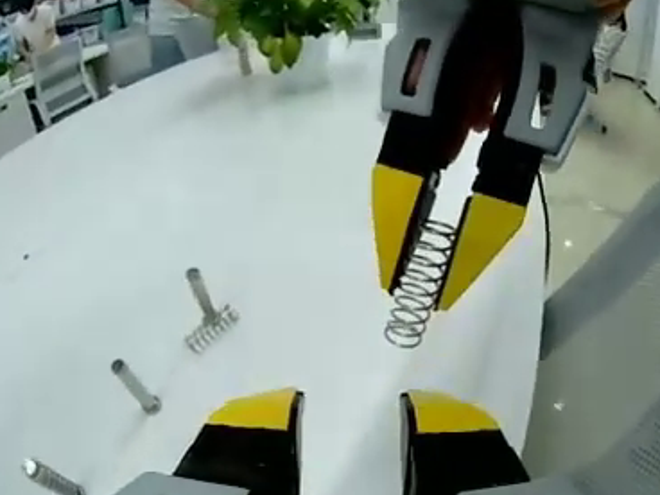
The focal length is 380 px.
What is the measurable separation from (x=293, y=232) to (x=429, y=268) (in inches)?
10.33

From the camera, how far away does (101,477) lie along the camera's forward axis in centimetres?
20.2

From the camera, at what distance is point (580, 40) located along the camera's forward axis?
0.103m

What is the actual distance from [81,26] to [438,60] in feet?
18.786

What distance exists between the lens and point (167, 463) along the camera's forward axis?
0.217 meters

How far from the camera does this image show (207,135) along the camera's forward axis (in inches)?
24.83

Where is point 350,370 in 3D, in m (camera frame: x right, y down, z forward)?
(0.014, 0.092, 0.274)

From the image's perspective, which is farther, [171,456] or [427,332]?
[427,332]

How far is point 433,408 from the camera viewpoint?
0.094m

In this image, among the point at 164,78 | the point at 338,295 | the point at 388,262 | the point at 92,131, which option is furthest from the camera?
the point at 164,78

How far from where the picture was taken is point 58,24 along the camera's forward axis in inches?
136.00

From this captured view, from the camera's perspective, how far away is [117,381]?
268 mm

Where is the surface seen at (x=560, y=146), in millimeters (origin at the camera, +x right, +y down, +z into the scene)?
(80, -35, 112)

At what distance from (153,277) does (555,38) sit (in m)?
0.385

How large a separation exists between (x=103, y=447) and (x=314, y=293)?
8.96 inches

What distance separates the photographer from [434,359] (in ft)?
0.902

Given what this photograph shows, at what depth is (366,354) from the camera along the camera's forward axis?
0.284 metres

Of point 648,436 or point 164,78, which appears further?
point 164,78

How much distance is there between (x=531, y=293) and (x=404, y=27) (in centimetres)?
27.4

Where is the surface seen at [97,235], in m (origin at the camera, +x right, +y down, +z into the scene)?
(-0.300, -0.010, 0.423)

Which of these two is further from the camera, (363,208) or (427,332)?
(363,208)

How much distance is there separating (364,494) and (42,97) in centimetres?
310.2

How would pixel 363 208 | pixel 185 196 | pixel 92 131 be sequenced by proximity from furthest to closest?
pixel 92 131 → pixel 185 196 → pixel 363 208
